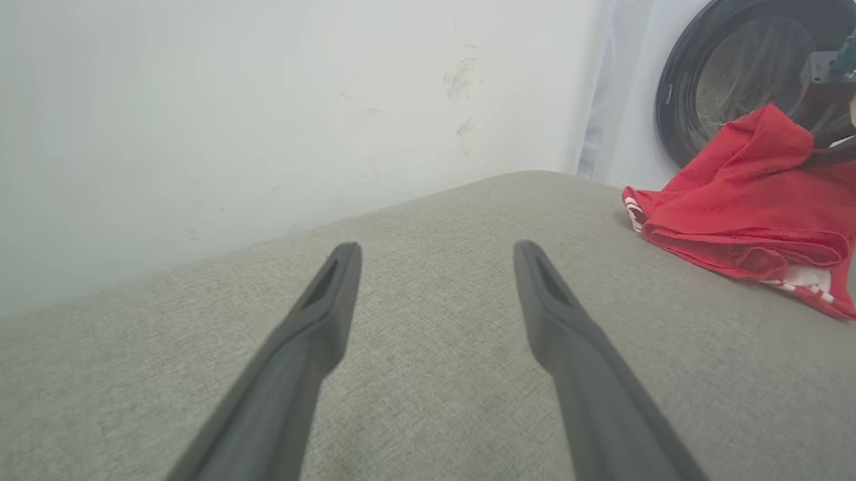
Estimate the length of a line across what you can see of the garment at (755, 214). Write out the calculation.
True span ≈ 13.5 cm
Edges: (732, 277), (792, 120)
Span in pixels = √((792 − 732)² + (277 − 120)²) = 168 px
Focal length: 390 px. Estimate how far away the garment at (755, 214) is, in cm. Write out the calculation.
Depth = focal length × true span / span in pixels = 390 × 13.5 / 168 = 31.3 cm
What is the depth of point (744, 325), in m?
0.27
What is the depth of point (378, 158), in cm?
63.5
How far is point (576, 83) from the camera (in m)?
1.02
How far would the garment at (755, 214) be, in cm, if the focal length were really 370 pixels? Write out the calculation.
Depth = focal length × true span / span in pixels = 370 × 13.5 / 168 = 29.7 cm
